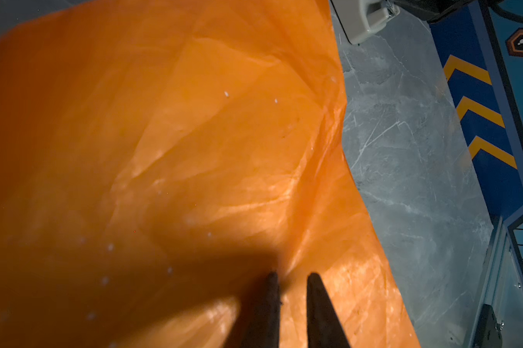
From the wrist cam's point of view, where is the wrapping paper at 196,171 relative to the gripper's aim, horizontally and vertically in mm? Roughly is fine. 30 to the left and 45 up
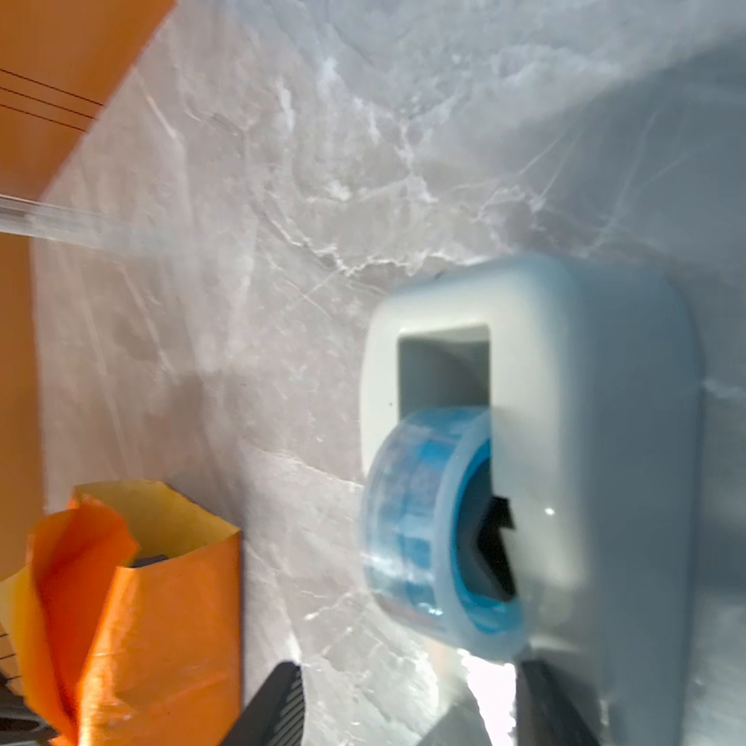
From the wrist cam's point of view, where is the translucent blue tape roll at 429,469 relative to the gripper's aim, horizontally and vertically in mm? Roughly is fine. 3 to the right and 43 up
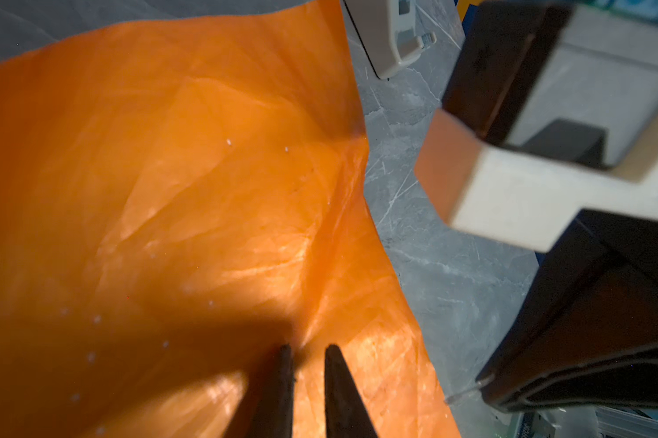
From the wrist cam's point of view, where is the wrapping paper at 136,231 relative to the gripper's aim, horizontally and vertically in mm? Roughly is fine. 39 to the left and 52 up
